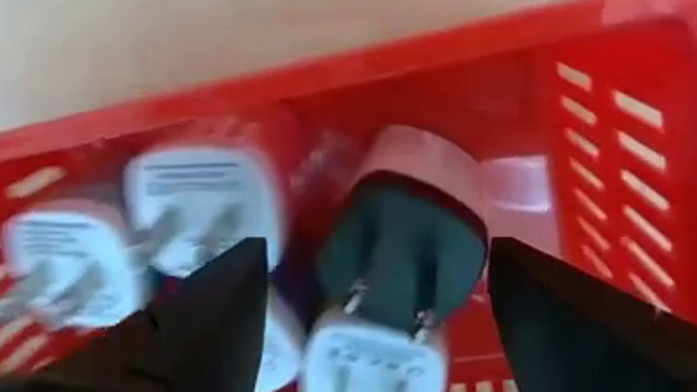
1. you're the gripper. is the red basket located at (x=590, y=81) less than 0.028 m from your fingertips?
No
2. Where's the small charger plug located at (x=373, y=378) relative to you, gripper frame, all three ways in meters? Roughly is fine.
0.00 m left, 0.03 m down, 0.00 m back
